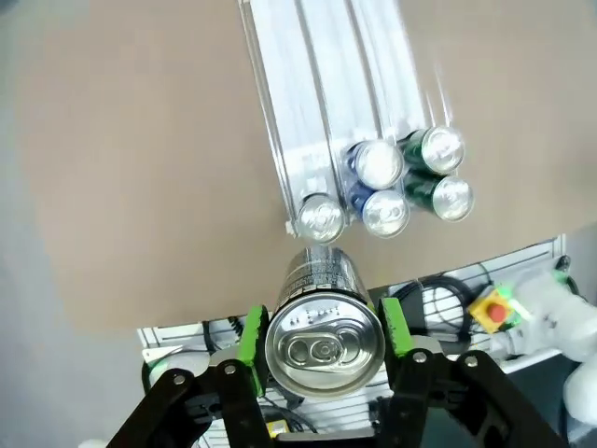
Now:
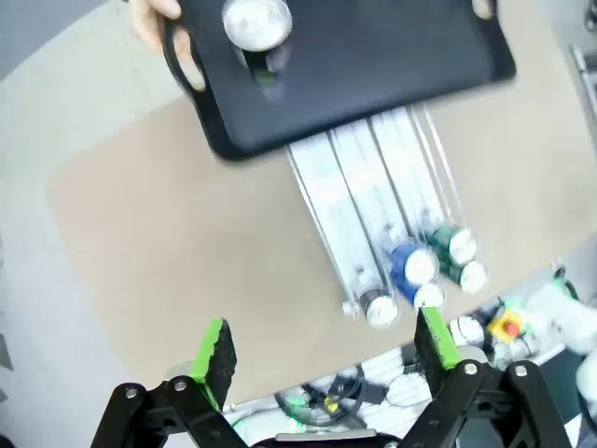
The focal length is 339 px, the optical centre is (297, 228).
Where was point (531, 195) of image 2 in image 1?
[540, 146]
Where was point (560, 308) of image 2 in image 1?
[557, 300]
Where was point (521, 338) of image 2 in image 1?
[506, 332]
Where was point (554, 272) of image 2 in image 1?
[555, 260]
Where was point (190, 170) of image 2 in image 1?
[148, 45]
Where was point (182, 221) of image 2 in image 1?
[127, 98]
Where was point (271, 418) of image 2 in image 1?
[197, 361]
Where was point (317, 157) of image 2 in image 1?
[284, 42]
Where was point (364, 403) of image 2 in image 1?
hidden
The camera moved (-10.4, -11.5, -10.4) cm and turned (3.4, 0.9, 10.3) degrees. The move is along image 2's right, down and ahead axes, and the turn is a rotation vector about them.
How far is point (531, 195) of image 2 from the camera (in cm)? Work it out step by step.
Match in image 1: (540, 146)
Lens distortion: too large to triangulate
Depth ~ 58.3 cm
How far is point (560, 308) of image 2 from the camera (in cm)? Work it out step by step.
Match in image 1: (557, 300)
Lens distortion: too large to triangulate
Depth ~ 63.9 cm
